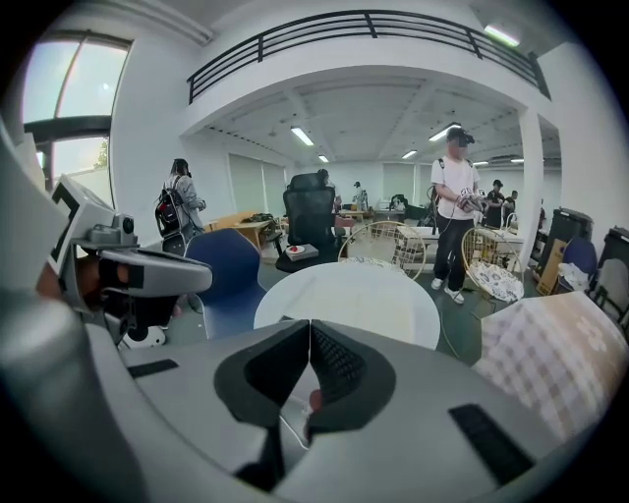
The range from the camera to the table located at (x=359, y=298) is 11.4 in.
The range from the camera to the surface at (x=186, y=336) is 38.1 in.
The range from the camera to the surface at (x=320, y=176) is 52.7 in.
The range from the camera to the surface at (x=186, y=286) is 4.0 in.
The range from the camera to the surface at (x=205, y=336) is 39.4 in.
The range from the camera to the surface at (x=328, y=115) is 92.5 in.
